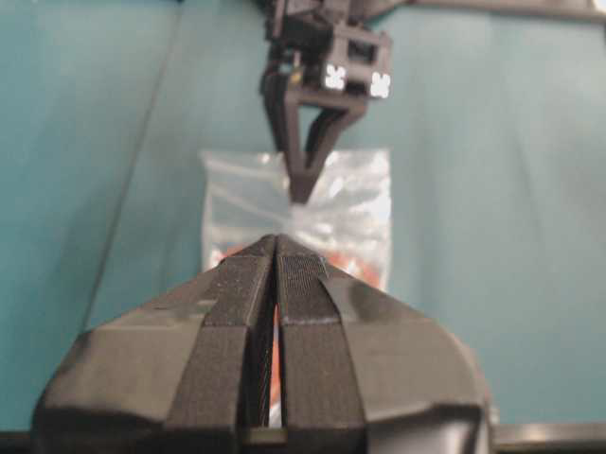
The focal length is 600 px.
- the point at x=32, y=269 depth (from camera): 41.4 centimeters
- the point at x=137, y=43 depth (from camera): 56.4 centimeters
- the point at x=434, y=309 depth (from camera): 40.5 centimeters
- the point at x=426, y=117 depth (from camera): 51.7 centimeters
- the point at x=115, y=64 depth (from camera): 54.4 centimeters
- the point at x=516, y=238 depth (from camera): 44.2 centimeters
